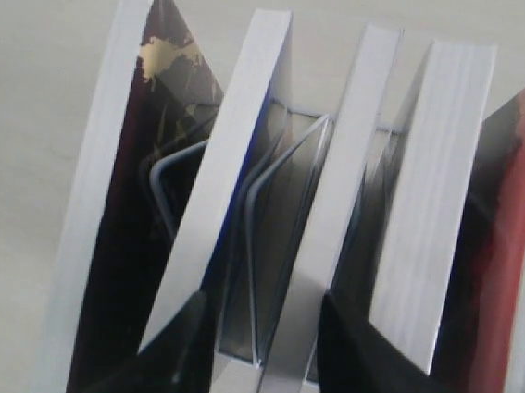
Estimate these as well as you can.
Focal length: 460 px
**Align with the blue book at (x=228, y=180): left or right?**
Left

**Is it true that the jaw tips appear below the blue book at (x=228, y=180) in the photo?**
Yep

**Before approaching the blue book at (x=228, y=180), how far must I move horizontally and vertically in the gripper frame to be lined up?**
Left: 12 millimeters, then up: 30 millimeters

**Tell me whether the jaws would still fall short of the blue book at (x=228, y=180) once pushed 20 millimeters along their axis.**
Yep

